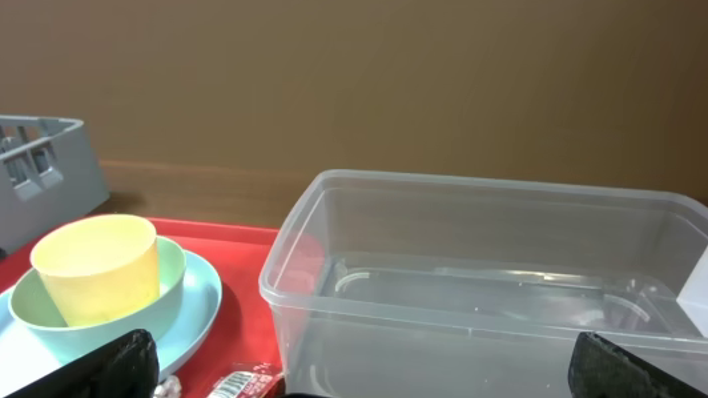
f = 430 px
point x=462, y=71 or point x=258, y=324 nearer to camera
A. point x=258, y=324
B. point x=462, y=71
A.
Tell me if point x=431, y=67 is beyond 50 in from the camera.
A. No
B. Yes
A.
Need the farther of point x=317, y=43 and point x=41, y=345 from the camera.
A. point x=317, y=43
B. point x=41, y=345
A.
